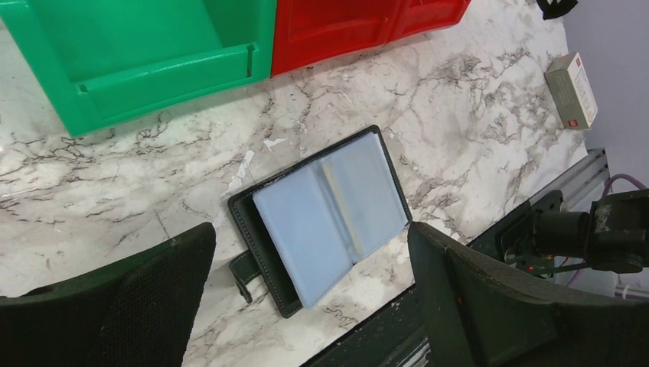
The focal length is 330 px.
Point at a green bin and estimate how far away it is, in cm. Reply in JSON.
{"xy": [127, 57], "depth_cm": 20.1}
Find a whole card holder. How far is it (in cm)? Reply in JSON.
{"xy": [258, 261], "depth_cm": 24.0}
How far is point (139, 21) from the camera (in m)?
0.206
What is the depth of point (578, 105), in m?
0.528
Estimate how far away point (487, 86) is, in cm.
43.3
